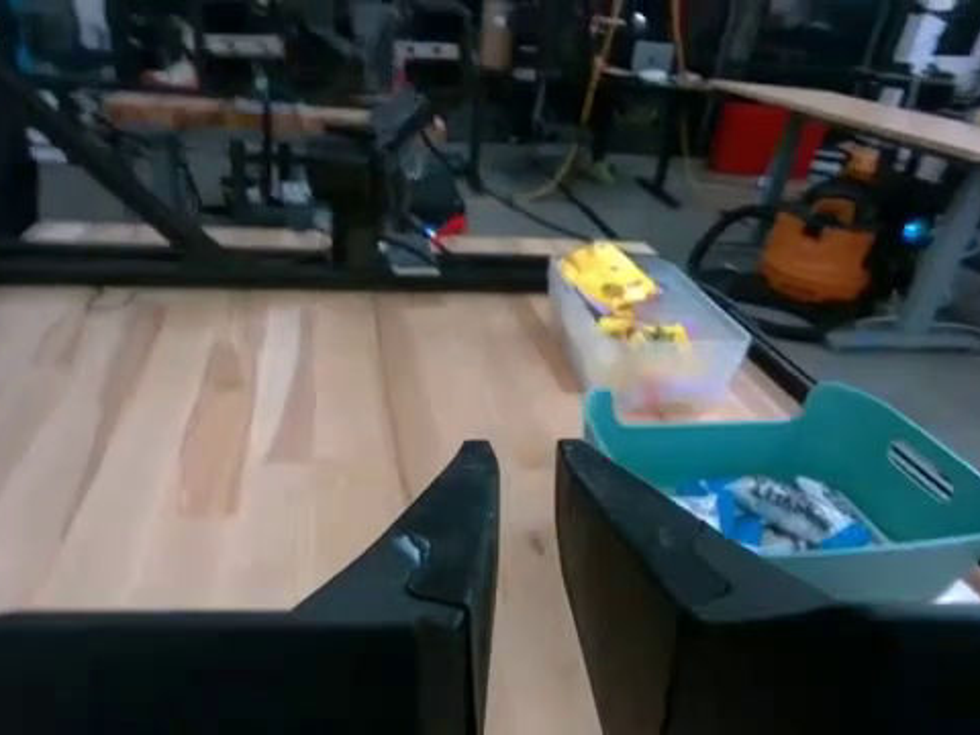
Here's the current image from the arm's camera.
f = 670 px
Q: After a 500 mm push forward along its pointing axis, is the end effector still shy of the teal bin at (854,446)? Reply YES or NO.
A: NO.
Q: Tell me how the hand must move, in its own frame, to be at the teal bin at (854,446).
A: The gripper should go 9.1 in right, 5.6 in down and 11.3 in forward.
